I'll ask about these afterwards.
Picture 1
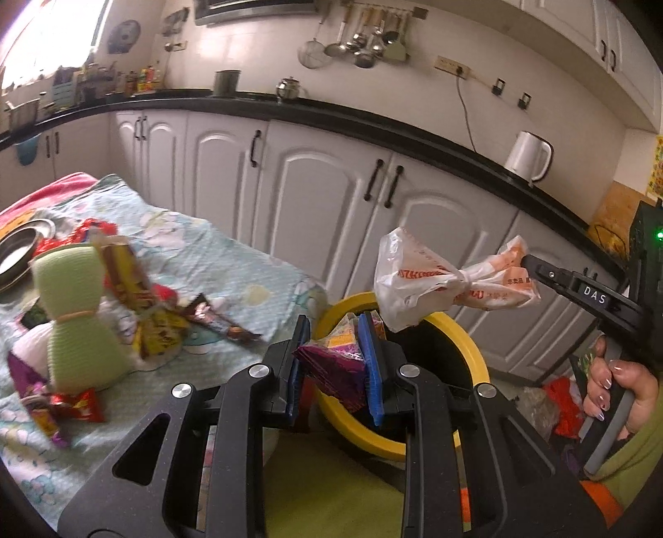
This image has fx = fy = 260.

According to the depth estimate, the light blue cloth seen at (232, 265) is 30.7 cm from the camera.
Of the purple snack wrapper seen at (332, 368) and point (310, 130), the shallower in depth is the purple snack wrapper seen at (332, 368).
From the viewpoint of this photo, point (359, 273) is 85.1 cm away.
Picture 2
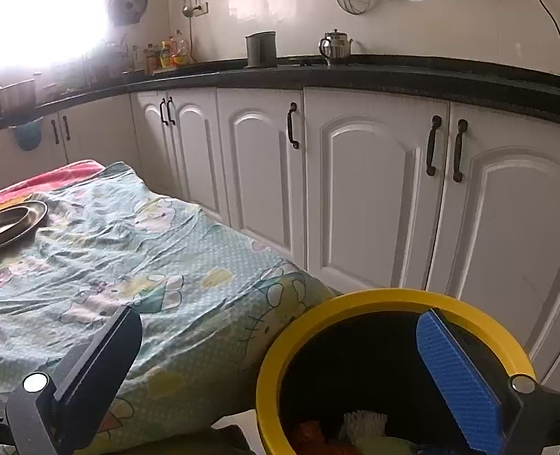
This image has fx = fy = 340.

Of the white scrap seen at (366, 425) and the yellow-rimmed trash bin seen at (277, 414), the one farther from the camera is the white scrap.
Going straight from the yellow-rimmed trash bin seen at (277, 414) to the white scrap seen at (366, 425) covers 21.1 cm.
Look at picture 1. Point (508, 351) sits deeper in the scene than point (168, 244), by 48.6 cm.
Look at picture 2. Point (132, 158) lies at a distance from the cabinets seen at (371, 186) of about 143.8 cm.
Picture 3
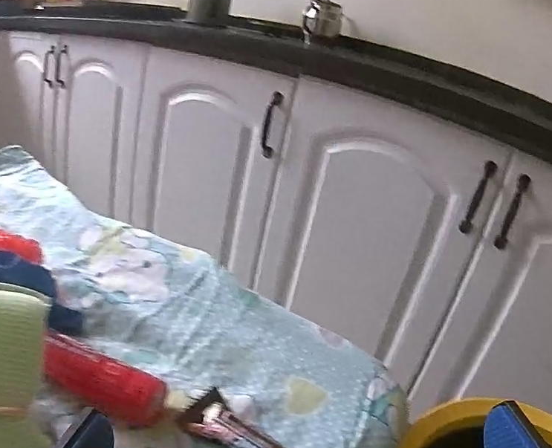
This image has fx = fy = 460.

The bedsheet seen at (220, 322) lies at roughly 33.7 cm from the camera.
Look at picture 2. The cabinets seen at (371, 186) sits 79.5 cm from the camera.
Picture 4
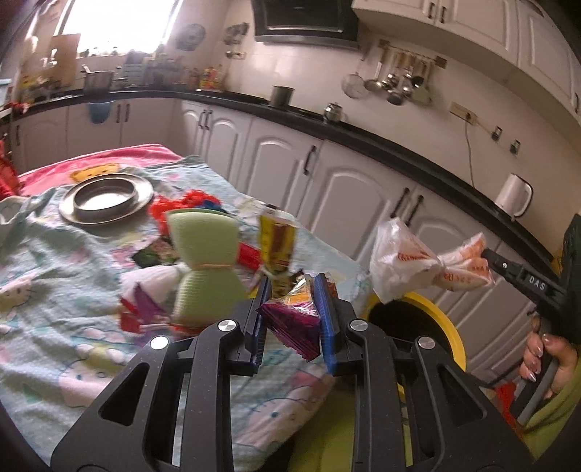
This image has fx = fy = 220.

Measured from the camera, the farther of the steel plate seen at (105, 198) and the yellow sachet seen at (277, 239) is the steel plate.
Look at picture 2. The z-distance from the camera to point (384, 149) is 73.2 cm.
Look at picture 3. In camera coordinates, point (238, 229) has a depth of 97.0 cm.
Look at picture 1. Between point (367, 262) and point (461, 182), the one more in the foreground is point (461, 182).
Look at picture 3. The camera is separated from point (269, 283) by 96.5 cm.
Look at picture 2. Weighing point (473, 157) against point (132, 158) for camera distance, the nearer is point (473, 157).
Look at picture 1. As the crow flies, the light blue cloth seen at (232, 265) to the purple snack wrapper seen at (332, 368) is 25.6 cm.
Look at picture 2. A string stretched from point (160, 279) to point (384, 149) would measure 57.8 cm.
